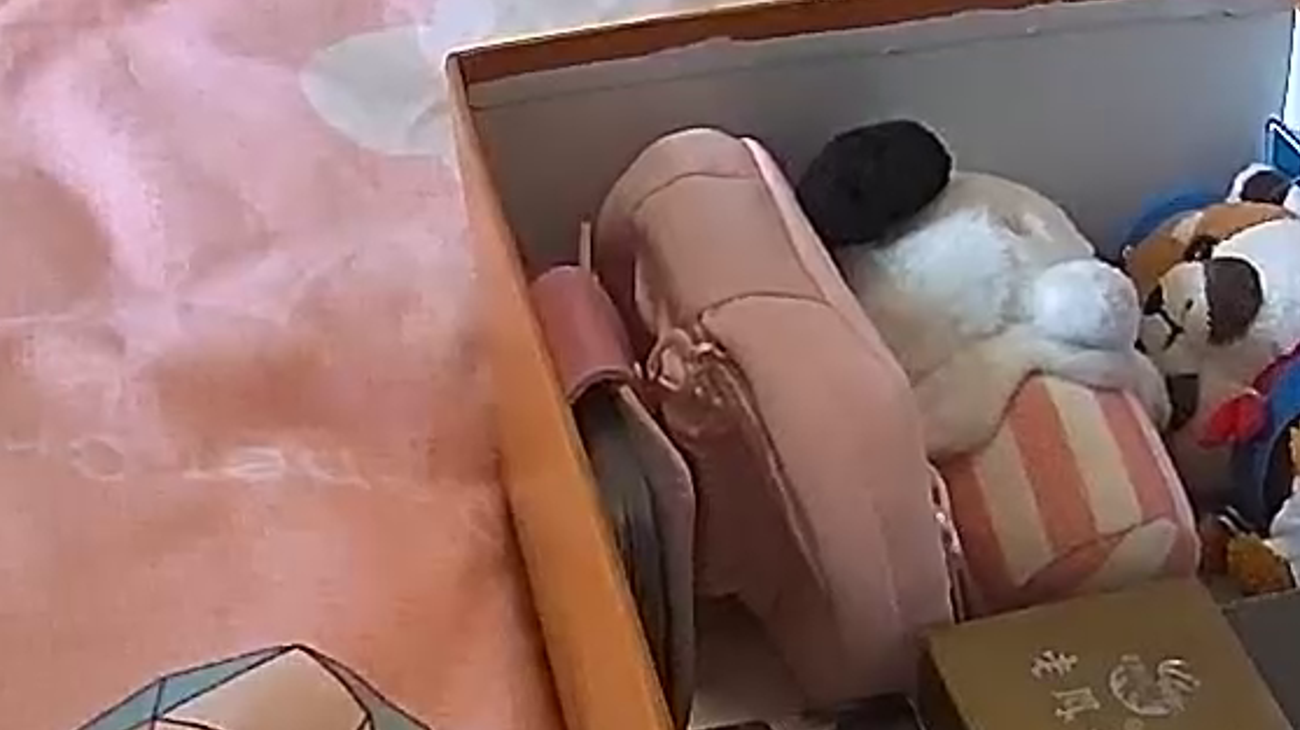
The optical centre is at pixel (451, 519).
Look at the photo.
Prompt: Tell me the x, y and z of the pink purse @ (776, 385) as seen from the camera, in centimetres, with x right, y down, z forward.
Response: (6.2, -2.3, 31.3)

